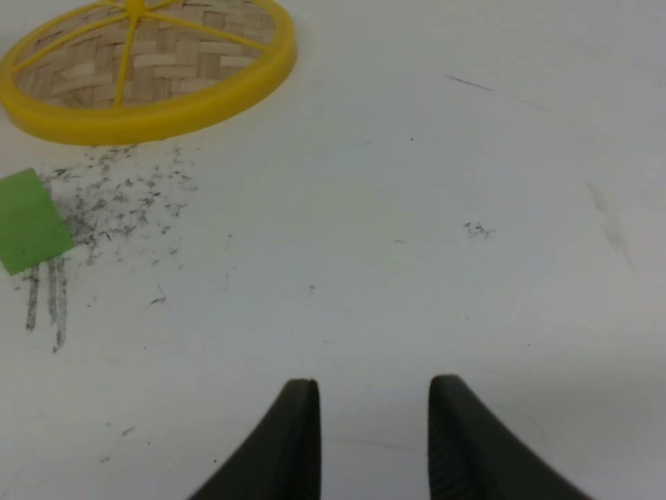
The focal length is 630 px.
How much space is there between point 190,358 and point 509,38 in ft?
0.98

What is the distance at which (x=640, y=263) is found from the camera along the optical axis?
26.2 cm

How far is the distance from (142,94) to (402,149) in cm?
15.6

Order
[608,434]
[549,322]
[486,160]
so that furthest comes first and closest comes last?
[486,160] → [549,322] → [608,434]

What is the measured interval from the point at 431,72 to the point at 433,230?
0.14 meters

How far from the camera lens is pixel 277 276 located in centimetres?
27.8

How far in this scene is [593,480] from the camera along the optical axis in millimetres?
199

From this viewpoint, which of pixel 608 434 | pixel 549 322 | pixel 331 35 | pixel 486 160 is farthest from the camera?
pixel 331 35

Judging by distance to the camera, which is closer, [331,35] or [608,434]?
[608,434]

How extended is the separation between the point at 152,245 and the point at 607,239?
20.7 cm

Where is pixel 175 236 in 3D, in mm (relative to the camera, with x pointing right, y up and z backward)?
(-76, 7, -304)

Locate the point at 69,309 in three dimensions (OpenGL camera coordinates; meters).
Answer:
(-0.115, -0.026, -0.276)

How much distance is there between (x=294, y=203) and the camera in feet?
1.03

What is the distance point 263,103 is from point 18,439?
233 mm

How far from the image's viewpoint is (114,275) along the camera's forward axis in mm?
289

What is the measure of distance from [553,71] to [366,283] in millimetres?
200

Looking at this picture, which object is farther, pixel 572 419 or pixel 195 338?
pixel 195 338

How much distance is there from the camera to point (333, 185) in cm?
32.1

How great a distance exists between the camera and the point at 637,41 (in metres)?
0.39

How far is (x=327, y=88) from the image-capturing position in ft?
1.28

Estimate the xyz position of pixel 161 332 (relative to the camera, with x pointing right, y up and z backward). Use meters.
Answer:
(-0.071, -0.034, -0.261)

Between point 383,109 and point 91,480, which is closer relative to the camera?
point 91,480

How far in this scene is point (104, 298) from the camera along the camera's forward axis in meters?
0.28
